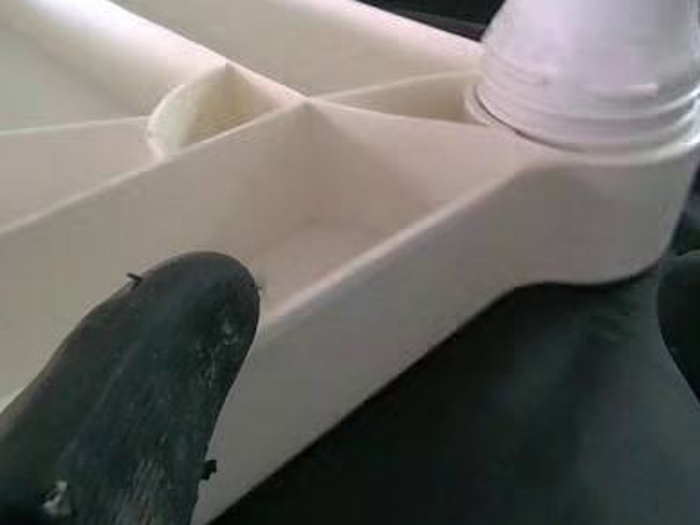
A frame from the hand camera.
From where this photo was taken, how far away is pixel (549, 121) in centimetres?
About 16.1 cm.
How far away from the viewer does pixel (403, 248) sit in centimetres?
Around 13.7 cm.
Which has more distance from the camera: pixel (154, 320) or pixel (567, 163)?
The more distant is pixel (567, 163).
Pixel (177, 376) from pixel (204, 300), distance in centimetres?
Roughly 1.2 cm.
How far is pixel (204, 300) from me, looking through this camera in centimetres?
Its depth is about 8.5 cm.
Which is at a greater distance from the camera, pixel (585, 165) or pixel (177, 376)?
Looks like pixel (585, 165).
